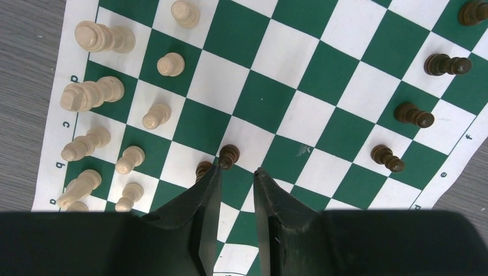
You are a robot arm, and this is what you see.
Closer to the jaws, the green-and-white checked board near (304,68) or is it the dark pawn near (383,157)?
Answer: green-and-white checked board
